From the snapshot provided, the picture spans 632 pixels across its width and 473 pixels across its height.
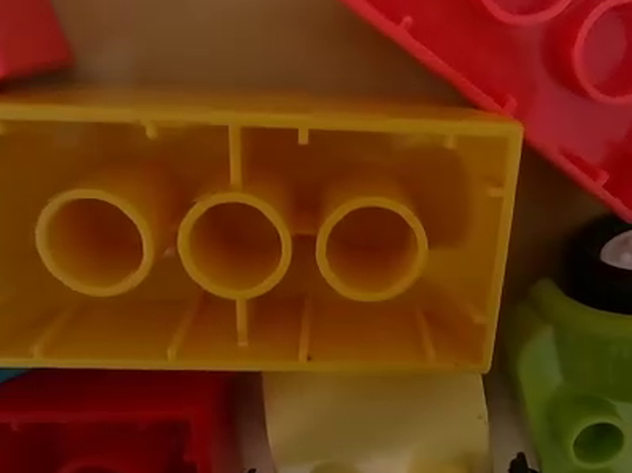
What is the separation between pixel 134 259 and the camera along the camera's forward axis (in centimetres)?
8.1

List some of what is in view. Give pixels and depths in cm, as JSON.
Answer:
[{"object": "deeper yellow rectangular brick", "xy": [235, 238], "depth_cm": 8.2}]

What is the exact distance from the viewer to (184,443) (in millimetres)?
92

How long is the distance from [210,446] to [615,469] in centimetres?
5.8

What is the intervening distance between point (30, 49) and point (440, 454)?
0.076 meters

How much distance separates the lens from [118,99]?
78mm

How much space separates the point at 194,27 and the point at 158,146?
0.83 inches

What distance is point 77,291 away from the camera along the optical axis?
0.077 m

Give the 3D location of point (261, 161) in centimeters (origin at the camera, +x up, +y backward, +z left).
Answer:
(0.9, -7.8, 0.7)

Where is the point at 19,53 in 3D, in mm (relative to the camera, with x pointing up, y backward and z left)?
(22, -78, 35)

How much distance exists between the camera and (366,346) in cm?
7.9

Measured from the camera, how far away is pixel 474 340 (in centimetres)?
7.7

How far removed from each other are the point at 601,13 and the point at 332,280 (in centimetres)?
4.6

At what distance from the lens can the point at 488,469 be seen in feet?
0.283

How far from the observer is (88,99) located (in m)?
0.076
